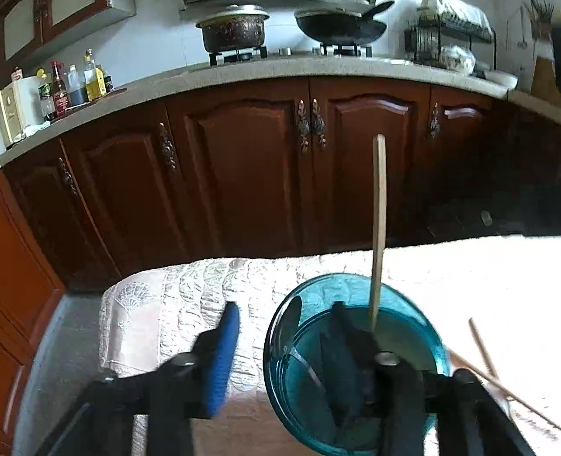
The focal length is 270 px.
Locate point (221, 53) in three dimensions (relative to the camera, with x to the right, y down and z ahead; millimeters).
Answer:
(-215, -638, 814)

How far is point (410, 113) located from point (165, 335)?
0.859 meters

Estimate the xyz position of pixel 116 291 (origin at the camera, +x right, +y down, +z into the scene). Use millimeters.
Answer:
(-233, 88, 323)

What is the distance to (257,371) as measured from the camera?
252 millimetres

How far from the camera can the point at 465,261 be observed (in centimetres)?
29.8

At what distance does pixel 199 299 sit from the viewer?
29.6 centimetres

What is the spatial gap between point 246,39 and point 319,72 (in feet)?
1.008

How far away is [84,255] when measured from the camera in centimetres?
89.9

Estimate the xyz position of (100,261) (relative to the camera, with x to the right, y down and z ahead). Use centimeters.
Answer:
(-74.5, 12.8, 92.4)

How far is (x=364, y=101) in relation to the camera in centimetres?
70.1

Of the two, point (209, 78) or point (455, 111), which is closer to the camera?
point (209, 78)

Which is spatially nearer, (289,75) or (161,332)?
(161,332)

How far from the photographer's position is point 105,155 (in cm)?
69.7

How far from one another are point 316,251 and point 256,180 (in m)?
0.371

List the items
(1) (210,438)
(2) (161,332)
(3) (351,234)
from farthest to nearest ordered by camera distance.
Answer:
(3) (351,234)
(2) (161,332)
(1) (210,438)

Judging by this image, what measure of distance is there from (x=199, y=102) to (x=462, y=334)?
76.8 centimetres

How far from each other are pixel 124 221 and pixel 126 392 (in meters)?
0.931

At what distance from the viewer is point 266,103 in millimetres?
689

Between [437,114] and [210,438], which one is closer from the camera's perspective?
[210,438]

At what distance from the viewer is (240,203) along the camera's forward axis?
86.4cm

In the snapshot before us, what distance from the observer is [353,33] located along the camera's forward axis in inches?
28.00

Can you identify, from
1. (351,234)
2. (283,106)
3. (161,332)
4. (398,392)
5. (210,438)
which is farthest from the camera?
(351,234)
